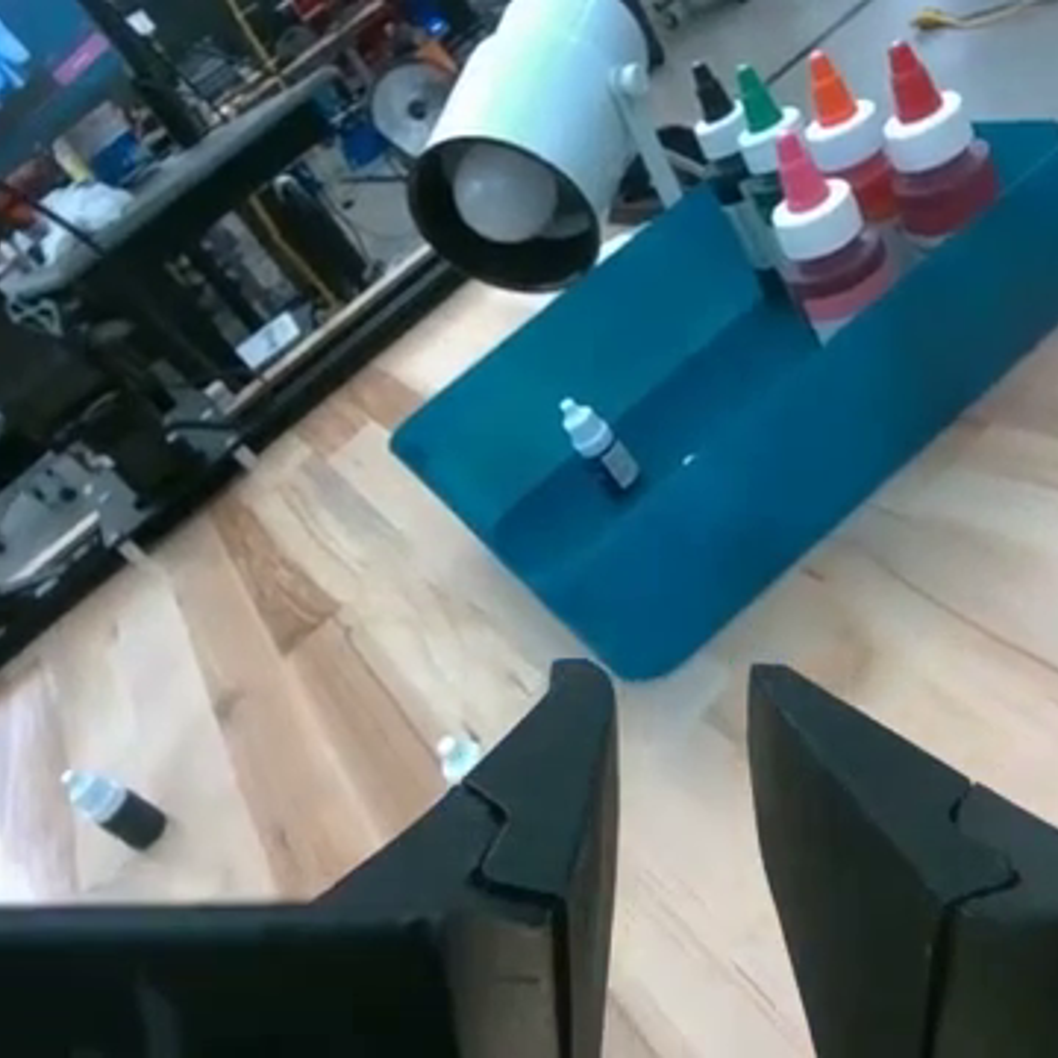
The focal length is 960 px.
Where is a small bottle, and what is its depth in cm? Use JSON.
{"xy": [936, 151], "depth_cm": 32.2}
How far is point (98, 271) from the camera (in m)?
1.15
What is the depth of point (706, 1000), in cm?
24.5
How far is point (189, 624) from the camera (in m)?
0.58
